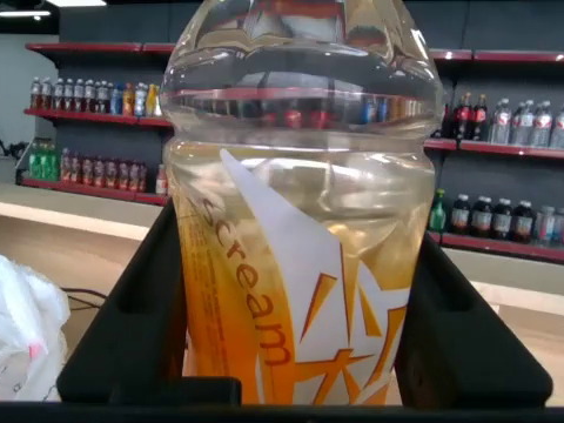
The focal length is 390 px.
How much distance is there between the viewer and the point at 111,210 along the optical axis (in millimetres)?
532

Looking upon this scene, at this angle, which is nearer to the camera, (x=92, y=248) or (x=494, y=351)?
(x=494, y=351)

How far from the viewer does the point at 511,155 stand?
174.1cm

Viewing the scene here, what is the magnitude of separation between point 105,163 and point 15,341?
176.5 centimetres

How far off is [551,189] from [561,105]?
384 mm

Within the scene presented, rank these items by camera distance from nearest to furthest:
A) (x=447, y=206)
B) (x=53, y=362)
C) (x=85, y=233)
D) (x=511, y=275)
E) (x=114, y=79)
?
(x=53, y=362) → (x=511, y=275) → (x=85, y=233) → (x=447, y=206) → (x=114, y=79)

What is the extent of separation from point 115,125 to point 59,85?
34.0 centimetres

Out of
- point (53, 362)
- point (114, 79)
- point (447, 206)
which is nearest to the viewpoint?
point (53, 362)

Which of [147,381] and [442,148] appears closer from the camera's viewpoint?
[147,381]

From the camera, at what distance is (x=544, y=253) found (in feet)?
5.12

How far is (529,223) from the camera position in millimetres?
1608

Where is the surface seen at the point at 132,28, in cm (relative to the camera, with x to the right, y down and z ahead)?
(-80.4, -98.1, 199.6)

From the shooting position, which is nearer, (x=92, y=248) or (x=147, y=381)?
(x=147, y=381)

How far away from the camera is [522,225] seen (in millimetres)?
1615

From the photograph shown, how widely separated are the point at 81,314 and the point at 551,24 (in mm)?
2202

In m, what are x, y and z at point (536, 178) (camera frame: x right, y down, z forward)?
(1.099, -0.145, 1.742)

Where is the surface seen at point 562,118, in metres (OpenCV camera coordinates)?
(1.138, -0.381, 1.643)

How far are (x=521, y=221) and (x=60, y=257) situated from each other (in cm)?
166.7

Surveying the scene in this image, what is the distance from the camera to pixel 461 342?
0.249 ft

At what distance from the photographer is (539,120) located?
5.337ft

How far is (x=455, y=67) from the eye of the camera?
1.81 m

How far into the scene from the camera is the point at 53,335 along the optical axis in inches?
13.82

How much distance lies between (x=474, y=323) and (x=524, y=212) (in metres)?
1.86
